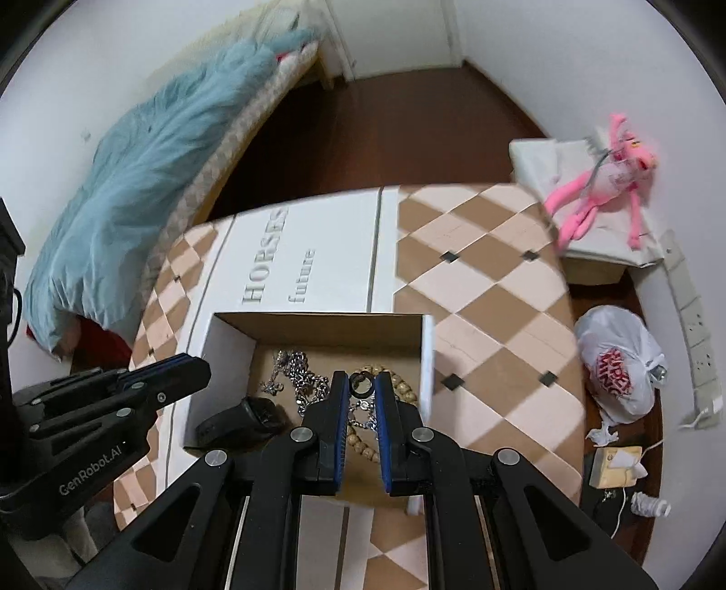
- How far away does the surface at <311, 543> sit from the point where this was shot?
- about 6.9in
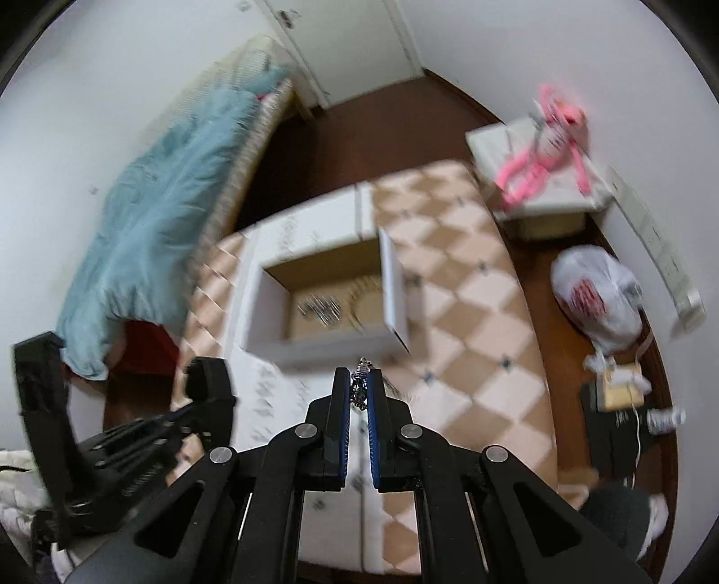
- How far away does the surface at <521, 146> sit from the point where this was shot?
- about 27.1in
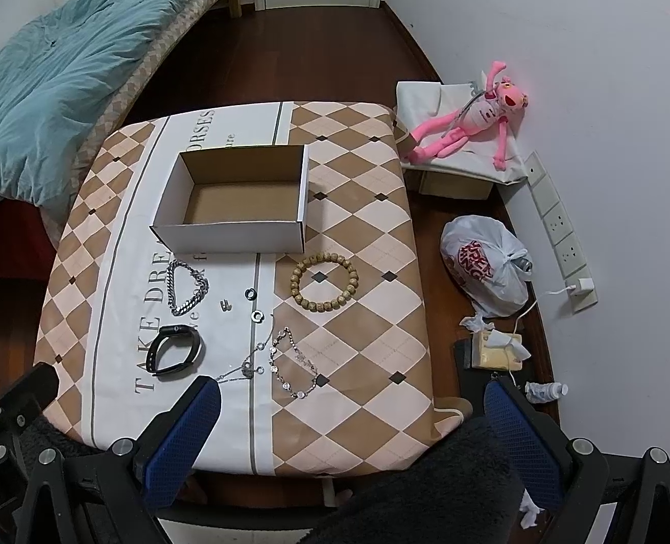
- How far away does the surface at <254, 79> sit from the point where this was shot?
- about 50.2in
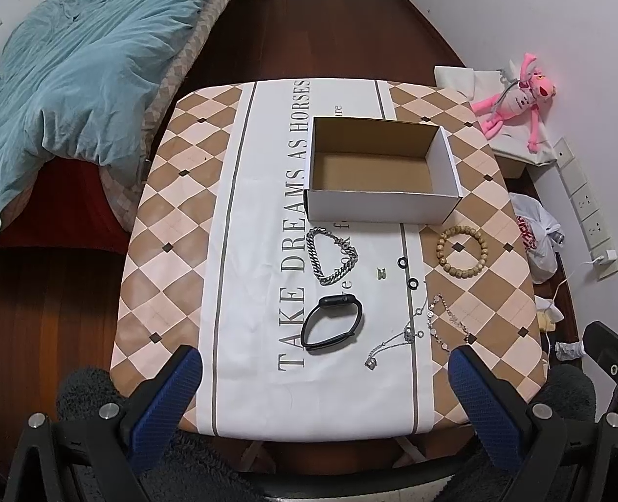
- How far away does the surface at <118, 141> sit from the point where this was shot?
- about 15.7in
